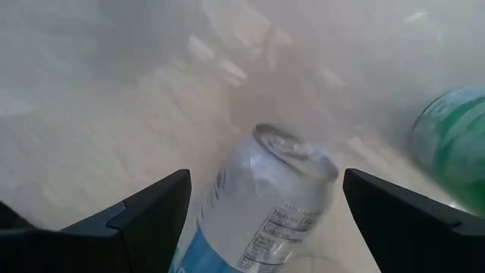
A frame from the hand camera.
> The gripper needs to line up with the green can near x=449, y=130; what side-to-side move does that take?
9.1 cm right.
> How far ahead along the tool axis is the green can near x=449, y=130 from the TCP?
2.0 cm.
